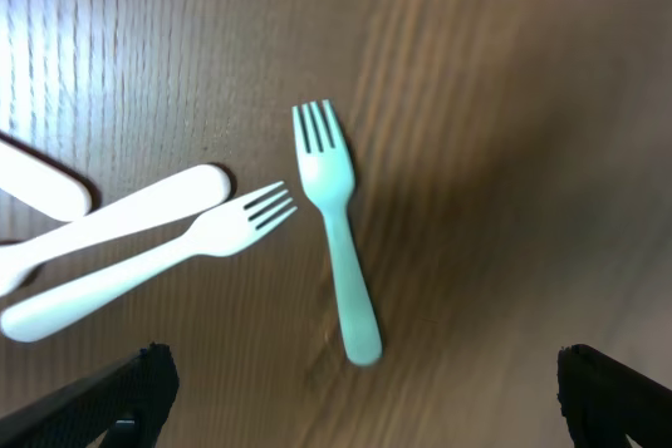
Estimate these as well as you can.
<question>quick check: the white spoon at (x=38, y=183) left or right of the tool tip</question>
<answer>left</answer>
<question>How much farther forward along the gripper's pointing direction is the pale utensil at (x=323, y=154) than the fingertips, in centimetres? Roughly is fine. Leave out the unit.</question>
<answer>13</answer>
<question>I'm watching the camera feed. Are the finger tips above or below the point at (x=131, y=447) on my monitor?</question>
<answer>above</answer>
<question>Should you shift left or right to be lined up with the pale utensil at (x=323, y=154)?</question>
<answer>left</answer>
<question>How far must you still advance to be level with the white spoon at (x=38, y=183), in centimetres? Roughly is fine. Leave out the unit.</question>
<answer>11</answer>
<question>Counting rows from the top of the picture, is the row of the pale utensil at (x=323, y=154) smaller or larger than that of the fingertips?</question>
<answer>smaller</answer>
